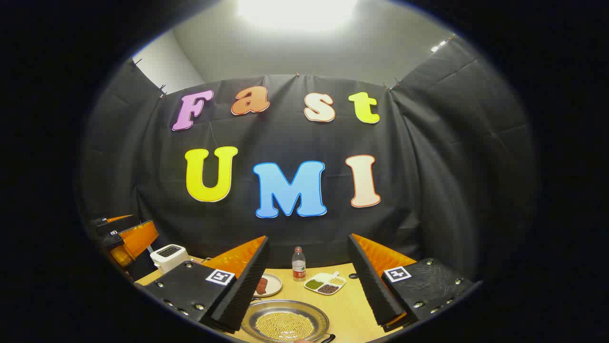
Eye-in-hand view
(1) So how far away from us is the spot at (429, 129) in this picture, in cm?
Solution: Looks like 65.2 centimetres.
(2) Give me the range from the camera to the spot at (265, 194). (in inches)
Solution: Estimated at 27.6 inches.
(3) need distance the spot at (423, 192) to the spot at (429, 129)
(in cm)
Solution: It's about 42.5 centimetres.
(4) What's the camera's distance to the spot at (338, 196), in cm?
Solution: The spot at (338, 196) sits about 72.7 centimetres away.
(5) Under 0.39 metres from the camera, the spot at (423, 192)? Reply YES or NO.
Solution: NO
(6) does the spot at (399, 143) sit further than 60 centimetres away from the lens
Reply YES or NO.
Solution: YES
